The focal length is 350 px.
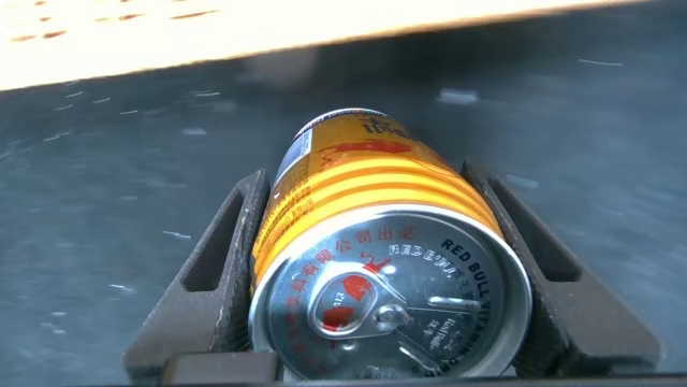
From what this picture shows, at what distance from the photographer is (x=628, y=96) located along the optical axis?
6.52 inches

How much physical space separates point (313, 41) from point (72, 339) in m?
0.196

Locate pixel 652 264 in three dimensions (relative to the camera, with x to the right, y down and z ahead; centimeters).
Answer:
(18.9, 4.3, 20.6)

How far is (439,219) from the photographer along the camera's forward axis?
72mm

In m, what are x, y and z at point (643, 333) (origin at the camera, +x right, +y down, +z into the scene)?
(0.058, 0.027, 0.065)

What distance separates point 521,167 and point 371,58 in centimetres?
9.3

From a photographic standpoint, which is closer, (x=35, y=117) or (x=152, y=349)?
(x=152, y=349)

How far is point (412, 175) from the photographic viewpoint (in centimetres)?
7.9

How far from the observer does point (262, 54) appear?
0.468 ft

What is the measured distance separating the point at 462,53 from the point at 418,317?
12.0cm

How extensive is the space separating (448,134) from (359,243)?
4.34 inches

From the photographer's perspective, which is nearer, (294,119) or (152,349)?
(152,349)

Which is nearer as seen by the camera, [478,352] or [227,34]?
[478,352]

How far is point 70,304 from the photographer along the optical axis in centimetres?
17.5

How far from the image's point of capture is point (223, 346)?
7.2 centimetres

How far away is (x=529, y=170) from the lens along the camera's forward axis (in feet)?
0.574

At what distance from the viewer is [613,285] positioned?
20.9 cm
